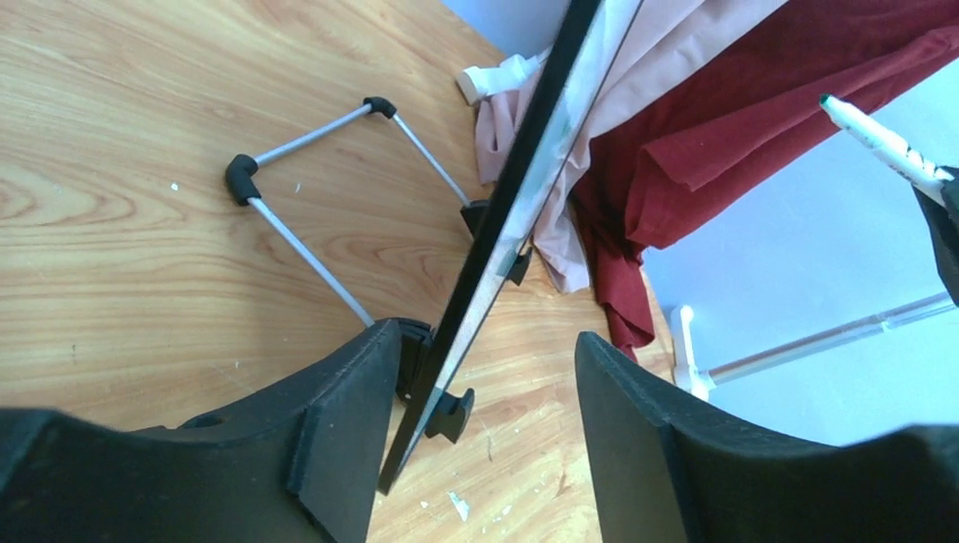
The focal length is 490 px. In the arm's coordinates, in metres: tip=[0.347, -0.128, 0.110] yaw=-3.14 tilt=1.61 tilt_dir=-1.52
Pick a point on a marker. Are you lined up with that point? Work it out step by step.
Marker: pixel (883, 141)
Where the gripper would land if it went straight down: (459, 349)
Gap right in the image ≈ 0.089 m
Gap up in the image ≈ 0.087 m
Image right, in the arm's axes = (cos(yaw), sin(yaw)) = (cos(-3.14), sin(-3.14)) = (-1.000, -0.002)
Image up, in the arm's axes = (-sin(yaw), cos(yaw)) = (0.002, -1.000)
Move = gap right × image right + gap up × image up = 0.089 × (-1.000, -0.002) + 0.087 × (0.002, -1.000) = (-0.089, -0.087) m
New position = tip + move = (0.347, -0.128) + (-0.089, -0.087) = (0.258, -0.215) m
Length of the move = √((-0.089)² + (-0.087)²) = 0.124 m
Lined up (within 0.02 m)? 0.124 ≥ 0.02, so no
